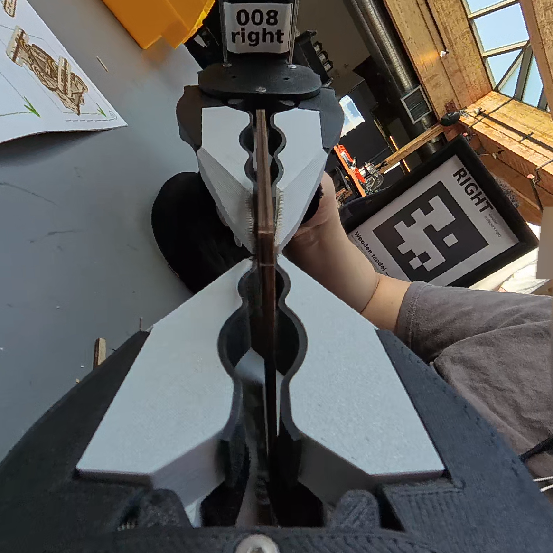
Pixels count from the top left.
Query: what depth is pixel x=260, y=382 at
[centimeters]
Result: 23.9 cm
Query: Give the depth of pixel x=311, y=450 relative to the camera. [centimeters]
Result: 6.7 cm
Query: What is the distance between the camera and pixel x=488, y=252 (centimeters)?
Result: 72.5 cm
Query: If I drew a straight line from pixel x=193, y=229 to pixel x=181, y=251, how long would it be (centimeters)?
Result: 2.0 cm
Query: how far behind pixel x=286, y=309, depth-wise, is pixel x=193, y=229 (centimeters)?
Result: 13.7 cm
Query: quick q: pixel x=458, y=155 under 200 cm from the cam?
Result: yes
